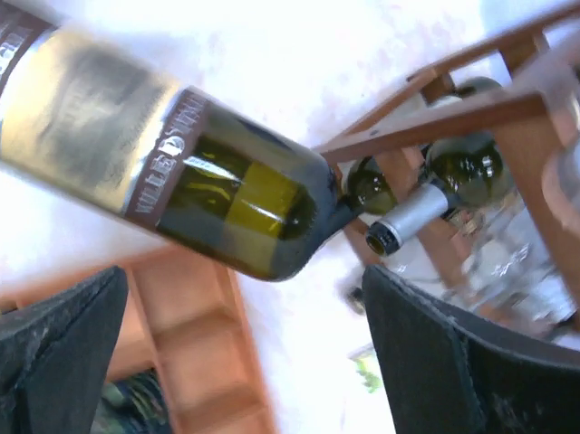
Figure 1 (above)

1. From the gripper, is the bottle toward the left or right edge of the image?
left
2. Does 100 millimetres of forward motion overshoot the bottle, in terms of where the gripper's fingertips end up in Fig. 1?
yep
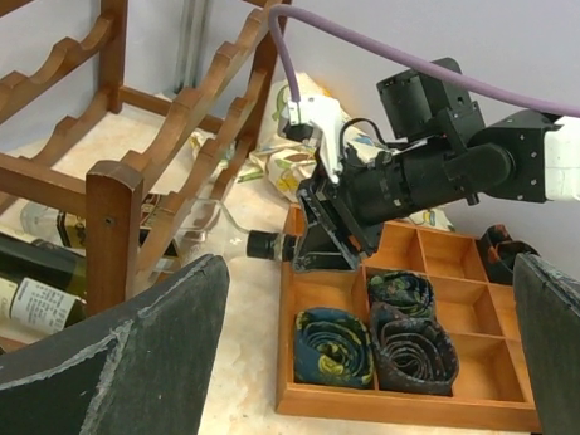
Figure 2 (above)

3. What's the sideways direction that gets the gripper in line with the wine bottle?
left
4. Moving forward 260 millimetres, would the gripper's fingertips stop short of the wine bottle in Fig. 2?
nope
